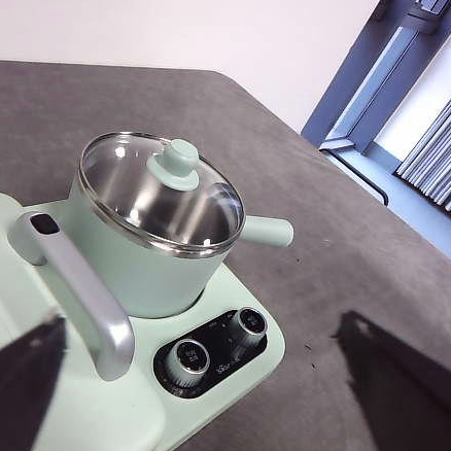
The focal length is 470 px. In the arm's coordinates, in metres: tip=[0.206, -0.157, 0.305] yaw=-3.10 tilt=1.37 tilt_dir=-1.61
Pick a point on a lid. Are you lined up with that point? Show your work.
Lid: pixel (161, 189)
Spot straight below the gripper: below the image
Offset right in the image ~ 0.004 m
Offset up in the image ~ 0.265 m
Image right, in the arm's axes = (cos(yaw), sin(yaw)) = (cos(-3.10), sin(-3.10)) = (-0.999, -0.042)
Image up, in the arm's axes = (-sin(yaw), cos(yaw)) = (0.042, -0.999)
Move = offset right * image right + offset up * image up = 0.004 * (-0.999, -0.042) + 0.265 * (0.042, -0.999) = (0.007, -0.265) m
Goal = tip + move = (0.206, -0.157) + (0.007, -0.265) = (0.213, -0.422) m
Distance to move = sqrt(0.007**2 + (-0.265)**2) = 0.265 m
Lined up (within 0.02 m)? 0.265 >= 0.02, so no
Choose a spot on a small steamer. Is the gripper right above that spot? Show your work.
Small steamer: pixel (140, 262)
Spot straight below the gripper: below the image
Offset right in the image ~ 0.002 m
Offset up in the image ~ 0.202 m
Image right, in the arm's axes = (cos(yaw), sin(yaw)) = (cos(-3.10), sin(-3.10)) = (-0.999, -0.042)
Image up, in the arm's axes = (-sin(yaw), cos(yaw)) = (0.042, -0.999)
Move = offset right * image right + offset up * image up = 0.002 * (-0.999, -0.042) + 0.202 * (0.042, -0.999) = (0.006, -0.202) m
Goal = tip + move = (0.206, -0.157) + (0.006, -0.202) = (0.212, -0.359) m
Distance to move = sqrt(0.006**2 + (-0.202)**2) = 0.202 m
Lined up (within 0.02 m)? 0.202 >= 0.02, so no
